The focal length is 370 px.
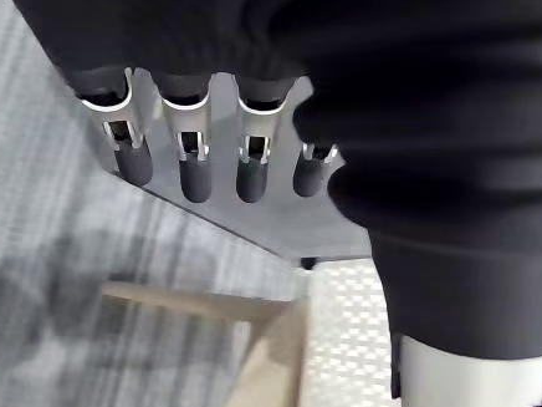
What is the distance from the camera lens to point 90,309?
1.876ft

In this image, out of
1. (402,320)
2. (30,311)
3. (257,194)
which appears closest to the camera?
(402,320)

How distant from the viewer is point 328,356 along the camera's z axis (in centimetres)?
30.5

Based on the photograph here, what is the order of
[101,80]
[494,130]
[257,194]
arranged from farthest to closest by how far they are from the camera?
[257,194], [101,80], [494,130]

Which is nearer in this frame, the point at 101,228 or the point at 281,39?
the point at 281,39

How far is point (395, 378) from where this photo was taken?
0.291 ft

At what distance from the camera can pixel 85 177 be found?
595 mm

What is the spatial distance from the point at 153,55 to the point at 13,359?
0.577m

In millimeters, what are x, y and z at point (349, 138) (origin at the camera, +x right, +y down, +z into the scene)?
(14, -11, 67)

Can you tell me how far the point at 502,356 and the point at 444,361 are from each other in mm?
11

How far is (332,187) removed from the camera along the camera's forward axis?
0.077 meters

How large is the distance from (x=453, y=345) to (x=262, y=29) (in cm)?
6.8

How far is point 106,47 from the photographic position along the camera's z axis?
0.090 metres

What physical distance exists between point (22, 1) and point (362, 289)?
0.303 m

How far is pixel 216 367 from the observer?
71.6 centimetres

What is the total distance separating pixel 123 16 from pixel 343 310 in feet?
0.957

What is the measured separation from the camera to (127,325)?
607 mm

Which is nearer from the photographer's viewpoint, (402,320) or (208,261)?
(402,320)

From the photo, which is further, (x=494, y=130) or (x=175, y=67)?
(x=175, y=67)

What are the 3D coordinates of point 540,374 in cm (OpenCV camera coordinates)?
(5.0, 3.2, 6.7)

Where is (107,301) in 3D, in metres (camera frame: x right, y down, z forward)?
(-0.264, 0.159, 0.592)

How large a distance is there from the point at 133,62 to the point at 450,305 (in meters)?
0.089

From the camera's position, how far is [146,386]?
0.613m
